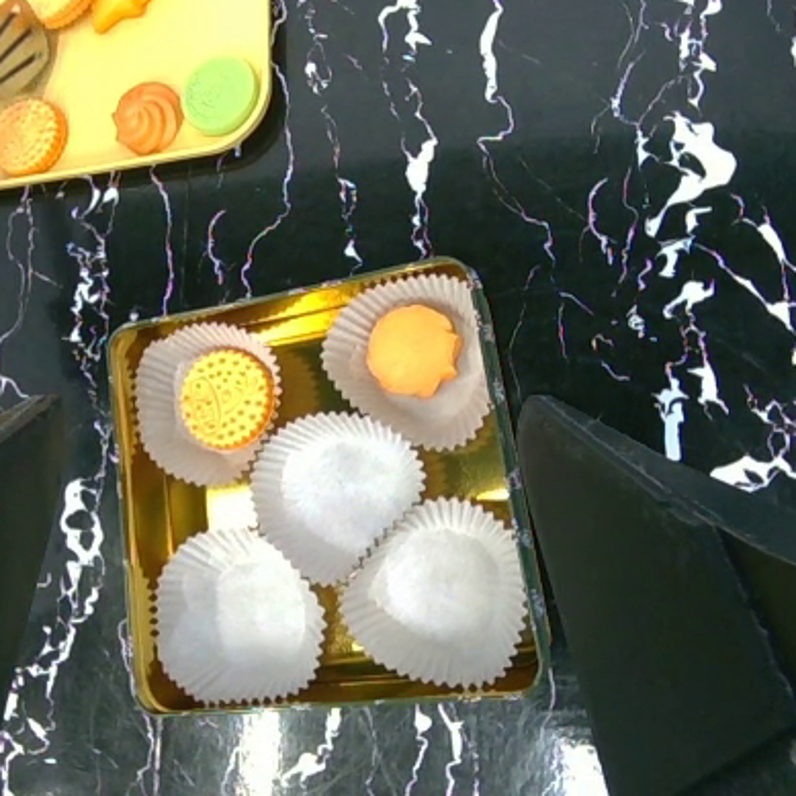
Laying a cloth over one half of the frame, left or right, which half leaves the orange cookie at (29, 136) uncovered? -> right
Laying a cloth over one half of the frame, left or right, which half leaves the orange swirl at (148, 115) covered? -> left
